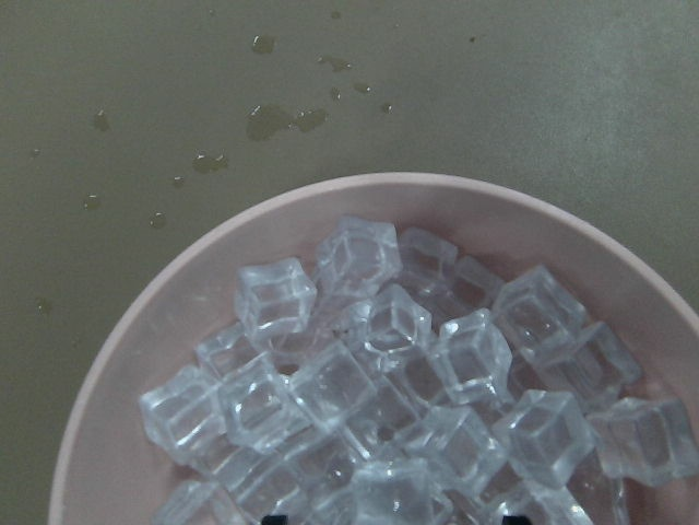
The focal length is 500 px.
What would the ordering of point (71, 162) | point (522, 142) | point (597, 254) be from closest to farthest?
point (597, 254)
point (522, 142)
point (71, 162)

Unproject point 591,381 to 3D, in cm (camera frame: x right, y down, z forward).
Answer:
(7.9, 4.0, 16.6)

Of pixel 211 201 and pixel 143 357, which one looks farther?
pixel 211 201

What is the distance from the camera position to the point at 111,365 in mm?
155

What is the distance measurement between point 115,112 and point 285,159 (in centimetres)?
10.2

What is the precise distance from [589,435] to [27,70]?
1.107 feet

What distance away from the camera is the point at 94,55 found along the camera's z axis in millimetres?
287

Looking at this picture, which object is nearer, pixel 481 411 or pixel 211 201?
pixel 481 411

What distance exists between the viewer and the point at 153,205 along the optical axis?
0.27 meters

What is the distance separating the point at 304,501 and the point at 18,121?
261 mm

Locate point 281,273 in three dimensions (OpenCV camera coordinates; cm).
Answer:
(-2.5, 0.5, 18.2)

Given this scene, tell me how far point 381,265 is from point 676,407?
10.1cm

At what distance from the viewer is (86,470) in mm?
156

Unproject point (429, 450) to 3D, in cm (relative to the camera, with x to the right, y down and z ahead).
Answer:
(2.7, 6.4, 17.1)

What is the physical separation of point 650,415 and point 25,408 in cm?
27.7

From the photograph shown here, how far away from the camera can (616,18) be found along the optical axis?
0.841 ft

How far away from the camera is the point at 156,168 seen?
0.27m

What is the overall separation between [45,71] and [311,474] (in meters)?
0.27

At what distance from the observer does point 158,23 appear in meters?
0.29

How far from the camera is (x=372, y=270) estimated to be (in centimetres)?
18.0

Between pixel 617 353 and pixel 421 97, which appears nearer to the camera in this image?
pixel 617 353

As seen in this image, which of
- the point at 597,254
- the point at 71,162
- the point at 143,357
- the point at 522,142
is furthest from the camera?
the point at 71,162

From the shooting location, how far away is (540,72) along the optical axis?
256 mm
